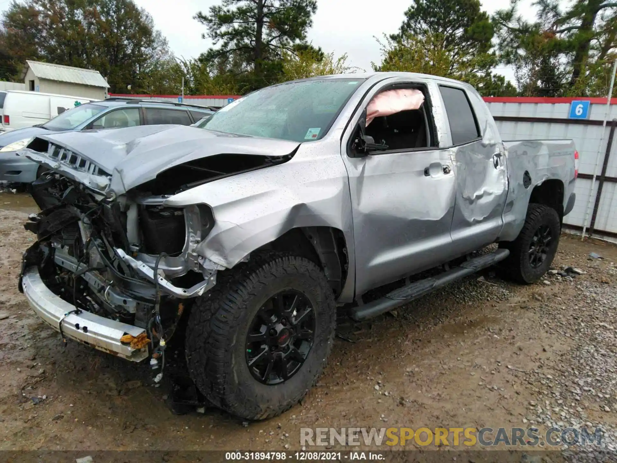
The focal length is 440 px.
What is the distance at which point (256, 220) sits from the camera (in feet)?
7.43

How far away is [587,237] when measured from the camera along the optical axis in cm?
759

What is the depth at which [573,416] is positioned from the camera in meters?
2.77

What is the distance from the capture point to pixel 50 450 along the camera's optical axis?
2291mm

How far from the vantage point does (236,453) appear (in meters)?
2.35

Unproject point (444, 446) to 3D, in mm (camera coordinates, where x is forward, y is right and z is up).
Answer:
(2480, 758, -1199)

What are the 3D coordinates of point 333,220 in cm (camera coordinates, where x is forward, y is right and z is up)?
(265, 15, 7)

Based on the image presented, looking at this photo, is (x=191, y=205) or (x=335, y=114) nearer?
(x=191, y=205)

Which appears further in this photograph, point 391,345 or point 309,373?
point 391,345

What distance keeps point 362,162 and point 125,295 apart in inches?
63.6

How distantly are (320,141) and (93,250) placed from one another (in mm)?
1470

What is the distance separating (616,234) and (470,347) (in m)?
5.42

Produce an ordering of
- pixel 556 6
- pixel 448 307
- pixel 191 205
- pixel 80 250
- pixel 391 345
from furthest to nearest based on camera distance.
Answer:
pixel 556 6 → pixel 448 307 → pixel 391 345 → pixel 80 250 → pixel 191 205

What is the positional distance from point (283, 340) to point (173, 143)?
1.26 meters

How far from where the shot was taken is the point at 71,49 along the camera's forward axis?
4638 centimetres

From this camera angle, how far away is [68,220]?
8.96 feet

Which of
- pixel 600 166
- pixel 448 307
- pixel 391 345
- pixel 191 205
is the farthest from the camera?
pixel 600 166

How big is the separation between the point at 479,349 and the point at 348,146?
2009 mm

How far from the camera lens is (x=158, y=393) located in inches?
110

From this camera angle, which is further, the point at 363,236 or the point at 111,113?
the point at 111,113

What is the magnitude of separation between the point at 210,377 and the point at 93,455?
71 cm

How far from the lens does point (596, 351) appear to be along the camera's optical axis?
3.60 m

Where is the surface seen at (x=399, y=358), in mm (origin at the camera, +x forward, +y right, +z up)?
(3357, 688, -960)
